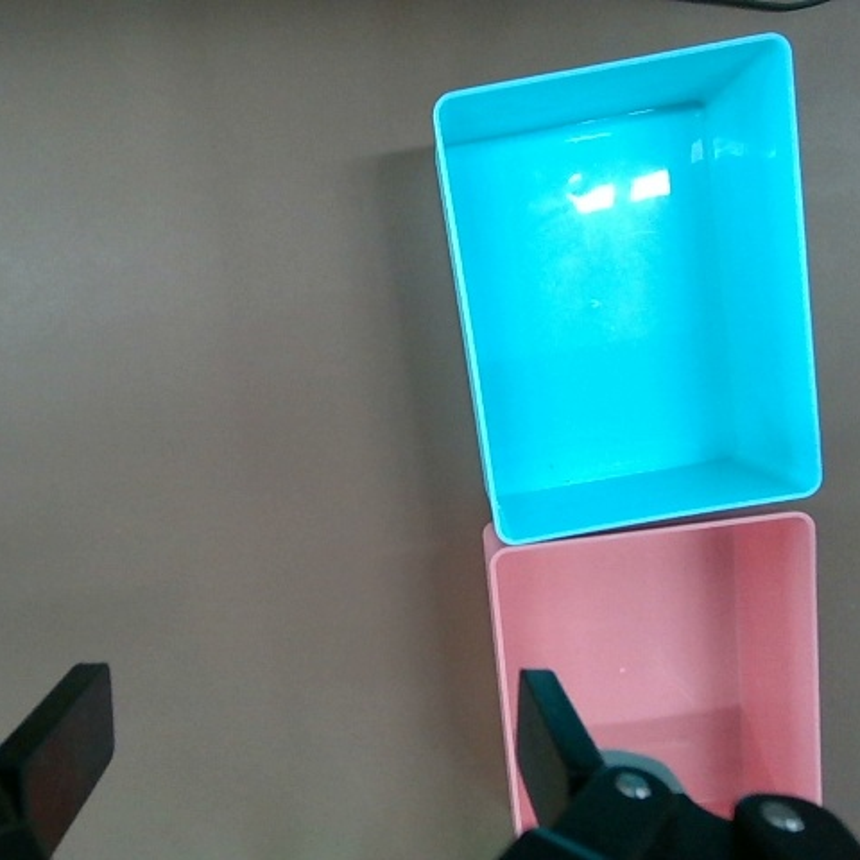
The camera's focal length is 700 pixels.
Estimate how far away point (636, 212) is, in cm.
57.9
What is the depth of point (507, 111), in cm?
50.6
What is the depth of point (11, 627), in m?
0.624
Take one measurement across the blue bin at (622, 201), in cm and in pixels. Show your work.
True size ≈ 32.3 cm
Opposite edges: (607, 66), (676, 517)
Size in pixels = √((676 − 607)² + (517 − 66)²) = 456 px
